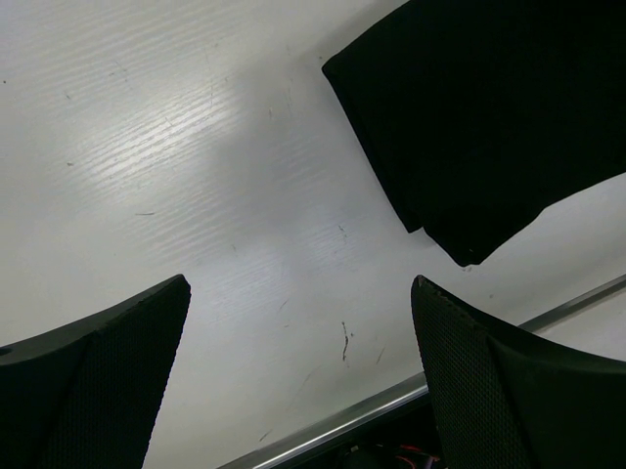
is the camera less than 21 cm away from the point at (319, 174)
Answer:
Nope.
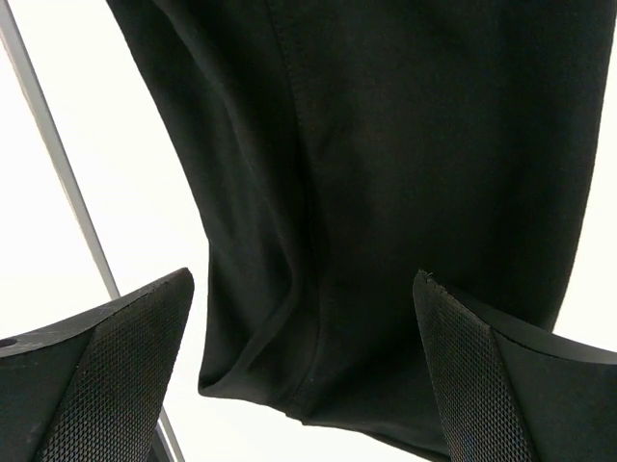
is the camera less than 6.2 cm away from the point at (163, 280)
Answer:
Nope.
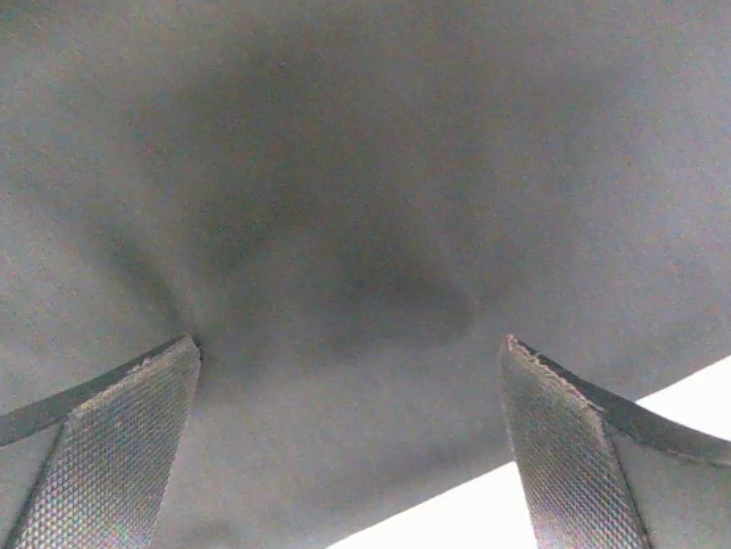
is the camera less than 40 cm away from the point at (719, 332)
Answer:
Yep.
